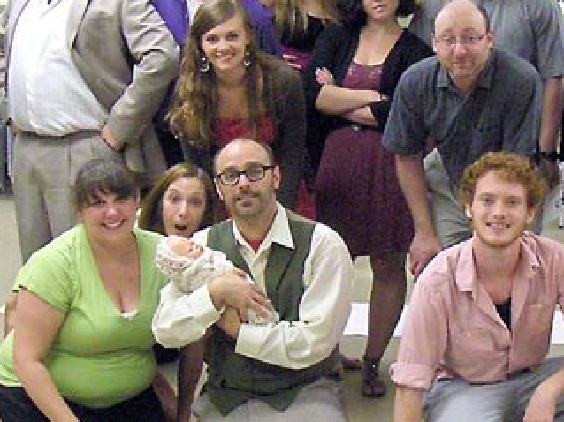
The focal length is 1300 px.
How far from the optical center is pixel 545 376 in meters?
3.16

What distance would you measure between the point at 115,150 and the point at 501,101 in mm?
1166

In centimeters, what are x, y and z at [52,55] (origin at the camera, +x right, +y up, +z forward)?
(-67, 45, 384)

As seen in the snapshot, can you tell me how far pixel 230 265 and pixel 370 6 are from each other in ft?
3.51

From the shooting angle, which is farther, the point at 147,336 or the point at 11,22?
the point at 11,22

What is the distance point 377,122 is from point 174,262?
96 cm

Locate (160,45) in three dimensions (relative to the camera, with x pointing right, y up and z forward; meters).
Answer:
(-0.35, 0.48, 3.80)

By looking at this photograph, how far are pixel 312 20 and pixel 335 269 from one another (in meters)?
1.11

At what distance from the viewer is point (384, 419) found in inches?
151

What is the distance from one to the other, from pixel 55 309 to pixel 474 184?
105 cm

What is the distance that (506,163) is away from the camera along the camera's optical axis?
3004 millimetres

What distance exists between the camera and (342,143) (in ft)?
12.7

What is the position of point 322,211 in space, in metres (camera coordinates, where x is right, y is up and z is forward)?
(0.12, 0.00, 3.93)

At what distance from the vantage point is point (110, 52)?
3.85 metres

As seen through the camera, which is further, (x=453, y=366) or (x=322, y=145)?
(x=322, y=145)

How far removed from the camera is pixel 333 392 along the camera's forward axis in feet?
10.6

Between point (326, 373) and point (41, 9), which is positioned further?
point (41, 9)

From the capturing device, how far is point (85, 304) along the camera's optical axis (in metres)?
3.18

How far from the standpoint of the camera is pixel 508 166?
118 inches

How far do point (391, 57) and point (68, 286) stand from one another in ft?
3.99

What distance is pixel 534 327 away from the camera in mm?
3133
